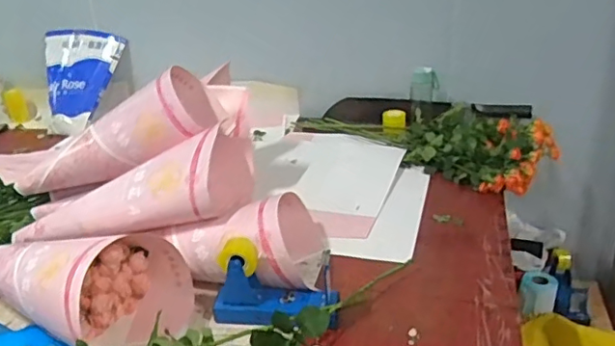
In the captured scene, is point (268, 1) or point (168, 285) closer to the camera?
point (168, 285)

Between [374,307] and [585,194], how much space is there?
1.069m

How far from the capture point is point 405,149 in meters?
1.473

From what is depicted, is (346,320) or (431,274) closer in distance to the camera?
(346,320)

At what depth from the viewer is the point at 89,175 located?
1154 millimetres

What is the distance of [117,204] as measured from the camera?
1.026 meters

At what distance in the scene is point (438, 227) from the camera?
3.793 ft

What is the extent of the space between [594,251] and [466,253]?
82.1 centimetres

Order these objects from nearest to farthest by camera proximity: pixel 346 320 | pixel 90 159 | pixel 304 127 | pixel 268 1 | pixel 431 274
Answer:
pixel 346 320
pixel 431 274
pixel 90 159
pixel 268 1
pixel 304 127

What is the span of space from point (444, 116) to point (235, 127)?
62.7cm

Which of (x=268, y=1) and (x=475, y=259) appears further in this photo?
(x=268, y=1)

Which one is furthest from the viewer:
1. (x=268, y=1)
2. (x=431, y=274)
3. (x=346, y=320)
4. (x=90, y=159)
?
(x=268, y=1)

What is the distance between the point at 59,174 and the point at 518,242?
125.0 cm

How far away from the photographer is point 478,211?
1219 millimetres

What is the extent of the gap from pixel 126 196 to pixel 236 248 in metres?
0.269

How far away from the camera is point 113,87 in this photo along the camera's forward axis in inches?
78.91

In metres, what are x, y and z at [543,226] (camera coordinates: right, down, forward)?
(0.671, 0.154, 1.681)

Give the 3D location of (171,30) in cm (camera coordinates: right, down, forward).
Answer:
(-45.2, -46.8, 181.1)

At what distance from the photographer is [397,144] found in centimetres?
154.0

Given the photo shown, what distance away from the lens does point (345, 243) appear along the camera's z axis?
1.127m

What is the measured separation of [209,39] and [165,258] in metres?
1.003

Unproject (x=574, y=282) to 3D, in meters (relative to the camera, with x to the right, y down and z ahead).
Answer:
(0.769, 0.321, 1.700)

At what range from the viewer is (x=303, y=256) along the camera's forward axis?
1.082 m
